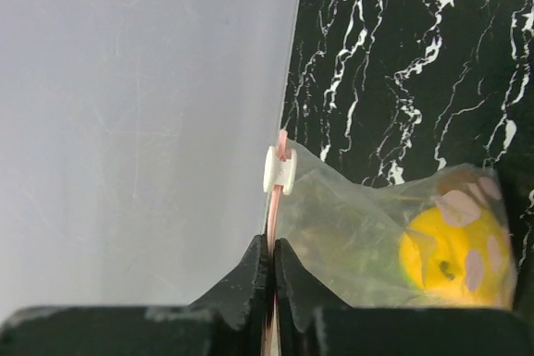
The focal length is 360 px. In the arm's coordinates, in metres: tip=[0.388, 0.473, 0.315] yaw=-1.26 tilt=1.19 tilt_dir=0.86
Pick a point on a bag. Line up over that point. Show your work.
Bag: pixel (425, 241)
Where the gripper would land: (503, 228)
Error right in the image: about -0.033 m
Error up in the image: about -0.009 m
Image right, in the arm's axes = (cos(yaw), sin(yaw)) = (cos(-1.26), sin(-1.26)) = (0.306, -0.952)
Image up, in the arm's axes = (-sin(yaw), cos(yaw)) = (0.952, 0.306)
Move = error right * image right + error up * image up = -0.033 * (0.306, -0.952) + (-0.009) * (0.952, 0.306) = (-0.019, 0.029) m
Goal = tip + move = (0.388, 0.473) + (-0.019, 0.029) = (0.369, 0.502) m
Length of the move = sqrt((-0.019)^2 + 0.029^2) = 0.035 m
Lined up before the move (within 0.02 m)? 0.035 >= 0.02, so no
